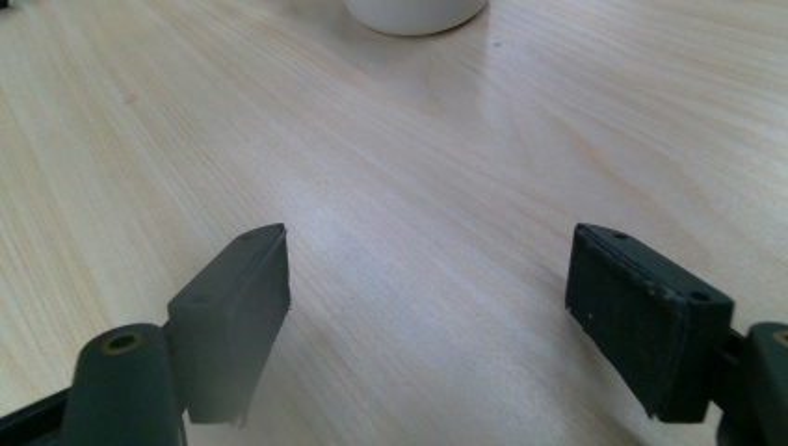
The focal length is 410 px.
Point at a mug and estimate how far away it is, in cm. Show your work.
Pixel: (389, 23)
Edges: (355, 17), (471, 17)
Size in pixels = 471 - 355 = 116 px
Real size ≈ 5.2 cm
Distance = focal length * real size / size in pixels = 410 * 5.2 / 116 = 18.4 cm
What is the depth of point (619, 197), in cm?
12.4
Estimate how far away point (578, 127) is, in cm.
14.1
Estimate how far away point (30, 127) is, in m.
0.178
